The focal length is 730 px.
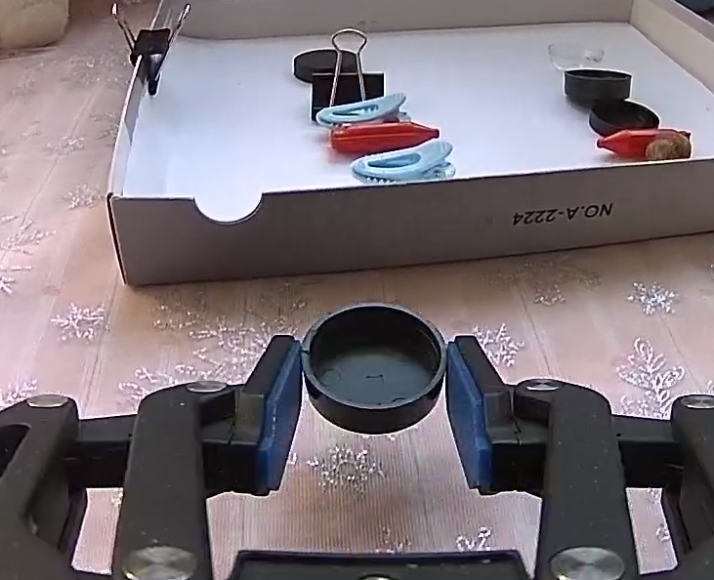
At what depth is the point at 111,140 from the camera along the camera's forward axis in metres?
0.310

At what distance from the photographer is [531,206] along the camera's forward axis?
0.791ft

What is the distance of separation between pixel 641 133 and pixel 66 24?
0.345m

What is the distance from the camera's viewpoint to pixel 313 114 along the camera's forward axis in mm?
326

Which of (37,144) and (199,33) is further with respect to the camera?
(199,33)

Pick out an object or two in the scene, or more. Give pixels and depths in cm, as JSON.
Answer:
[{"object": "black round cap", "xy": [374, 381], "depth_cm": 16.6}, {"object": "white cardboard tray", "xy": [482, 215], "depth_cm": 24.0}, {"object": "binder clip", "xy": [347, 81], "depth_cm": 32.9}]

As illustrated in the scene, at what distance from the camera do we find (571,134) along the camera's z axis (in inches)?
12.64

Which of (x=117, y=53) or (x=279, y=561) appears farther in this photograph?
(x=117, y=53)

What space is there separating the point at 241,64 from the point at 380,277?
7.31 inches

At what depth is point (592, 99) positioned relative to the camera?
33.5cm

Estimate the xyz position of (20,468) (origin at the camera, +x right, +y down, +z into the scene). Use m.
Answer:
(-0.040, 0.023, 0.080)

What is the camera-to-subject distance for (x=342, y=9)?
0.409 metres

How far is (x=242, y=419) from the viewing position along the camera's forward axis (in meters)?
0.112

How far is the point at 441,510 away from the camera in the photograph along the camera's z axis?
0.176 meters

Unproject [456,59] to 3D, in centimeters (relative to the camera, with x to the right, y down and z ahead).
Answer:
(5.5, -12.7, 38.6)

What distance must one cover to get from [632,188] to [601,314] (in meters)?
0.049

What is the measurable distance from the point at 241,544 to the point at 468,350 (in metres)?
0.075
